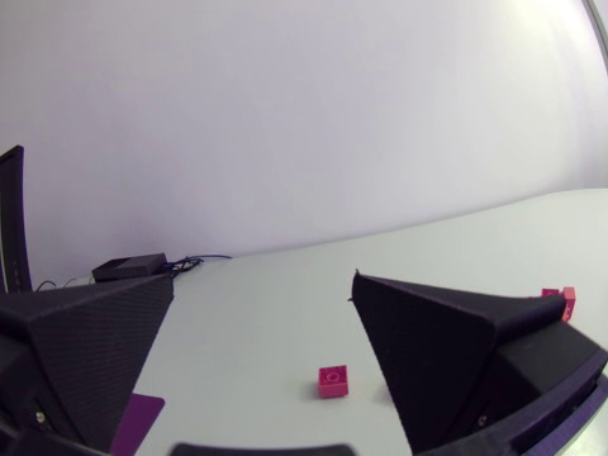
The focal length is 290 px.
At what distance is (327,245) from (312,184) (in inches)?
6.75

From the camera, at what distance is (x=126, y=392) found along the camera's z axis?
0.206 feet

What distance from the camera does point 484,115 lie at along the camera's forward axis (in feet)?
2.270

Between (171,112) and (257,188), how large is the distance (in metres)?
0.348

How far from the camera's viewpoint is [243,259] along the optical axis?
81.5 centimetres

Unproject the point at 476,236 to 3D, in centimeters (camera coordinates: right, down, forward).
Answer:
(41.6, 2.7, 60.0)

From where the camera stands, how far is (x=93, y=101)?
0.723 m

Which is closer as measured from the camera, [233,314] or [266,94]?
[233,314]

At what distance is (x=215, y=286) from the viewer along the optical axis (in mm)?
640

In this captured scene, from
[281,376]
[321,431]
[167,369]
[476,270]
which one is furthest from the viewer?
[476,270]

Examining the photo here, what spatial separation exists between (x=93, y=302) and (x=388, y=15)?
889 mm

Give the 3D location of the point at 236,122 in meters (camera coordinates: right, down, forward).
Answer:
(-0.181, -0.290, 0.736)

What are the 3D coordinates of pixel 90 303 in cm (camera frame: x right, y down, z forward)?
(-4.9, 1.9, 5.2)

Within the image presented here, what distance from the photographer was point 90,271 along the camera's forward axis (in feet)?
2.977

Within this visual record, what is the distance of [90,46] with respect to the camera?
2.174ft

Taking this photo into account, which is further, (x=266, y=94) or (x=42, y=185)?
(x=42, y=185)

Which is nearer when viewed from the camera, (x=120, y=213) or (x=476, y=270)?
(x=476, y=270)

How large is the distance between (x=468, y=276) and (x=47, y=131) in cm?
141.5

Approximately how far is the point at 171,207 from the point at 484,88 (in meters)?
1.035

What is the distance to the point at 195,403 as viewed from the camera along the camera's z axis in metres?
0.283

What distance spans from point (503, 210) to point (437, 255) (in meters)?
0.353

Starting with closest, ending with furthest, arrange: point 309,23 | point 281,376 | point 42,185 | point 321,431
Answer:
point 321,431, point 281,376, point 309,23, point 42,185

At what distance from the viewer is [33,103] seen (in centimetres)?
71.9
